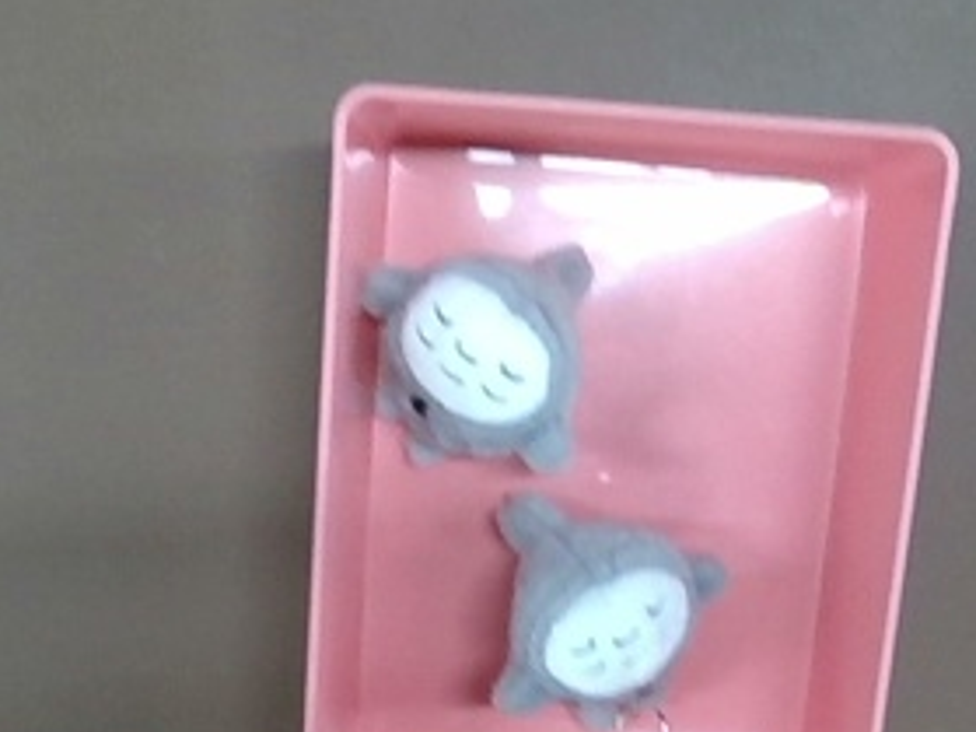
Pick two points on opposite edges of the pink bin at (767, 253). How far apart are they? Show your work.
Actual size ~ 24.5 cm
Edge pixels: (320, 473), (906, 519)
Size in pixels = sqrt((906 - 320)**2 + (519 - 473)**2) = 588 px
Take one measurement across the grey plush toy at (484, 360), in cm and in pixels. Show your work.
Actual size ~ 8.7 cm
Edge pixels: (474, 256), (494, 458)
Size in pixels = sqrt((494 - 474)**2 + (458 - 256)**2) = 203 px
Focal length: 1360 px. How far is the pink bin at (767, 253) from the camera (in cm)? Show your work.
Depth = focal length * actual size / size in pixels = 1360 * 24.5 / 588 = 56.7 cm
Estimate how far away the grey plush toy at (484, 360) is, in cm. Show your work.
Depth = focal length * actual size / size in pixels = 1360 * 8.7 / 203 = 58.3 cm
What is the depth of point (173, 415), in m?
0.644
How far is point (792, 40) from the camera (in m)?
0.603
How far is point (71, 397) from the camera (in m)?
0.643
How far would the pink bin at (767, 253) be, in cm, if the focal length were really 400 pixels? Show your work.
Depth = focal length * actual size / size in pixels = 400 * 24.5 / 588 = 16.7 cm
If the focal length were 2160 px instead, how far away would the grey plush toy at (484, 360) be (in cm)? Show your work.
Depth = focal length * actual size / size in pixels = 2160 * 8.7 / 203 = 92.6 cm
